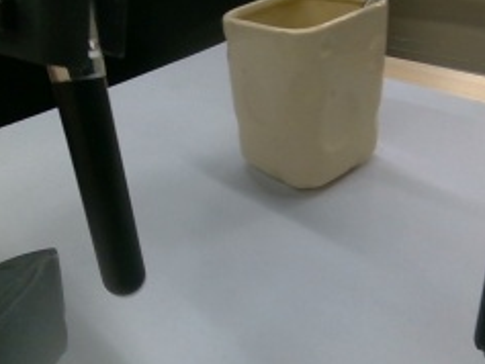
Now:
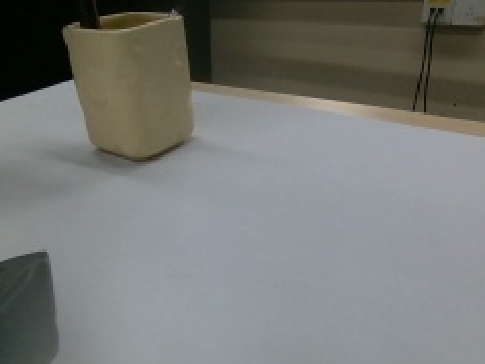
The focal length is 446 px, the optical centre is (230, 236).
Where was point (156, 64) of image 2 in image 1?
[344, 71]
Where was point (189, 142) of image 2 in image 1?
[367, 163]
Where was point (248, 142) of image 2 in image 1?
[451, 172]
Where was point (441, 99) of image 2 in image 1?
out of view
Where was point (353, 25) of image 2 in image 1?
out of view
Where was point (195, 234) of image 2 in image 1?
[387, 346]
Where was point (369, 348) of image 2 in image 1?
out of view
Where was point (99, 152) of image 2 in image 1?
[252, 169]
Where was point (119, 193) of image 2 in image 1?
[279, 245]
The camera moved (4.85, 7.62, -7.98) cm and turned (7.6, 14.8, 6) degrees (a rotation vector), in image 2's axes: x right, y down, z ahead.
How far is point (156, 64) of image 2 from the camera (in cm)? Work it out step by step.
Match in image 1: (344, 71)
Lens distortion: small
Corrected for the turn = (344, 71) rotated by (-7.6, -14.8, -6) degrees = (211, 135)
Shift in y = 135 − 64 = 71 px
Pixels from centre = 135 − 236 = -101 px
Depth = (focal length × move down − pixels from centre × move ahead) ÷ shift = (446 × 7.62 − (-101) × (-7.98)) ÷ 71 = (3398.52 − 805.98) ÷ 71 = 2592.54 ÷ 71 = 36.5 cm
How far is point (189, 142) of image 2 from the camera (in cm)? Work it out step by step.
Match in image 1: (367, 163)
Lens distortion: small
Corrected for the turn = (367, 163) rotated by (-7.6, -14.8, -6) degrees = (242, 218)
Shift in y = 218 − 142 = 76 px
Pixels from centre = 218 − 236 = -18 px
Depth = (focal length × move down − pixels from centre × move ahead) ÷ shift = (446 × 7.62 − (-18) × (-7.98)) ÷ 76 = (3398.52 − 143.64) ÷ 76 = 3254.88 ÷ 76 = 42.8 cm
